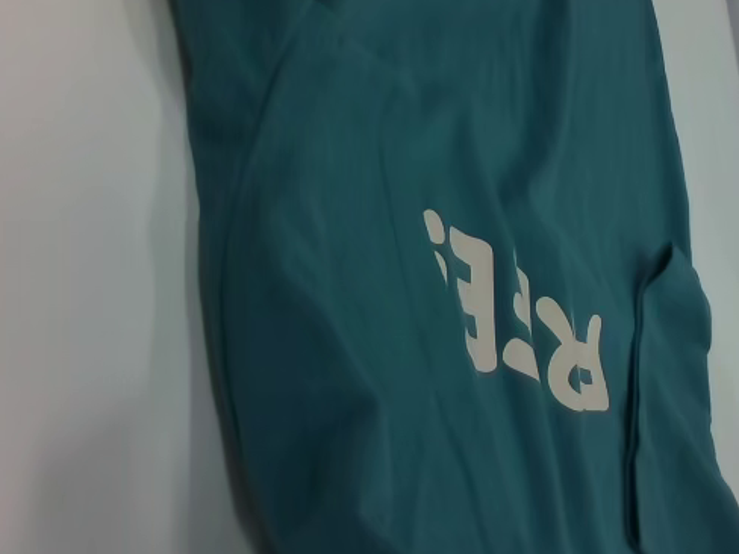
How distant is the shirt @ (439, 233) from point (683, 12)? Roughly is fine.
22 in.
Let me know the depth of the shirt @ (439, 233). Roughly is fine.
14 in.
What's the distance to point (683, 12) from the camera position? Roughly is fine.
32 in.
Where along the depth axis is point (662, 29), counting from the camera? Roughly is fine.
29 in.
Is point (315, 111) out past 20 in from the camera? Return a boolean.
False
